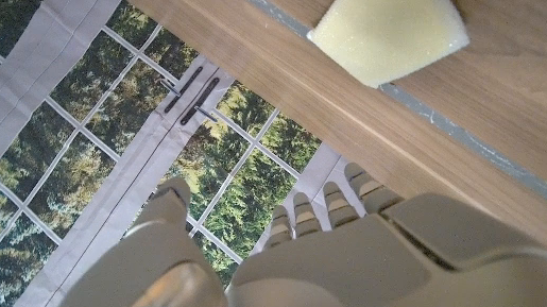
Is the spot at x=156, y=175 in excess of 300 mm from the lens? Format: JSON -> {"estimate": true}
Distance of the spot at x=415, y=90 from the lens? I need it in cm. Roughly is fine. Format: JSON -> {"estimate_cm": 23}
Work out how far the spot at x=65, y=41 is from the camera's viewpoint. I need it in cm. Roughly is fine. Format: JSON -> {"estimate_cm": 56}
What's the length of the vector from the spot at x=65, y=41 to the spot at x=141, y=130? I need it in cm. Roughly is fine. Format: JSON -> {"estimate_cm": 29}
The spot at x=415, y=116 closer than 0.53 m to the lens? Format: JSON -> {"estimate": true}
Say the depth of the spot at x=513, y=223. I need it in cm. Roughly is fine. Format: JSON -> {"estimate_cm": 30}
